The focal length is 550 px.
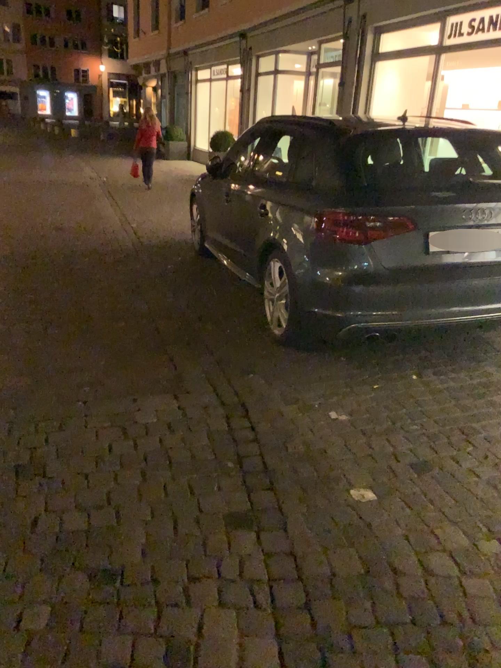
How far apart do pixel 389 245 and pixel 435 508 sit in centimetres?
140

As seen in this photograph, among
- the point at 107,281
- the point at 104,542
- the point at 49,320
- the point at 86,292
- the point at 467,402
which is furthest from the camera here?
the point at 107,281

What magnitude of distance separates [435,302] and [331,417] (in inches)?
34.0

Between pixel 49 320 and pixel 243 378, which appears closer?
pixel 243 378

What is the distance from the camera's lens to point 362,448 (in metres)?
2.47

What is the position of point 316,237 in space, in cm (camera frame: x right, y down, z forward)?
(36, -49, 304)

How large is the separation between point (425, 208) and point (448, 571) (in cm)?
181

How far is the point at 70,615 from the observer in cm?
157

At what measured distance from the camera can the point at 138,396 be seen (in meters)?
2.82

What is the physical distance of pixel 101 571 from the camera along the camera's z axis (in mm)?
1727

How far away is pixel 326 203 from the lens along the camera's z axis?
3.05 meters

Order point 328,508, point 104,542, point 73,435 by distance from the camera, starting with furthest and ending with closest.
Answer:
1. point 73,435
2. point 328,508
3. point 104,542

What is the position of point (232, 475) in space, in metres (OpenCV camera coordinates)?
(-0.07, 0.61, 2.27)

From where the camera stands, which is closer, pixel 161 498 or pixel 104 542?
pixel 104 542

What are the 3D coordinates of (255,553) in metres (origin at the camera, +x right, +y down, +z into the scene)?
(0.02, 0.76, 1.85)

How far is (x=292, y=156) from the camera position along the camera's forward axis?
3.59 meters

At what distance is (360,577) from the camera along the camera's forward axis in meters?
1.77

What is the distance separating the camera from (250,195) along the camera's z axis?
394cm

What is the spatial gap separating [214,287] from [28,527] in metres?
3.11

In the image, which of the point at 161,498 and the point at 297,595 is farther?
the point at 161,498

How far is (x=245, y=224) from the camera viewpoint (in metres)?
4.14

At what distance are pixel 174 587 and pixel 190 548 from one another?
0.17 m

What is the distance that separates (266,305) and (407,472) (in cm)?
176
